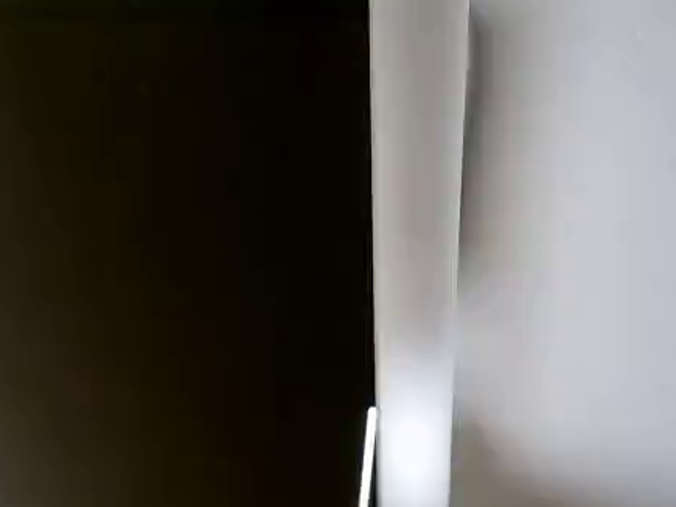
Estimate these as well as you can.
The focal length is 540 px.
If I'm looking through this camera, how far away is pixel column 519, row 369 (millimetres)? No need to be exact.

around 119 millimetres

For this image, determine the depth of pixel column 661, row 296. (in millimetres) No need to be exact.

around 101 millimetres

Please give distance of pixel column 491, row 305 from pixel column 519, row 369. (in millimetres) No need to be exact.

around 16 millimetres

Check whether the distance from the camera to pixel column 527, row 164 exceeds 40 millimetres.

yes

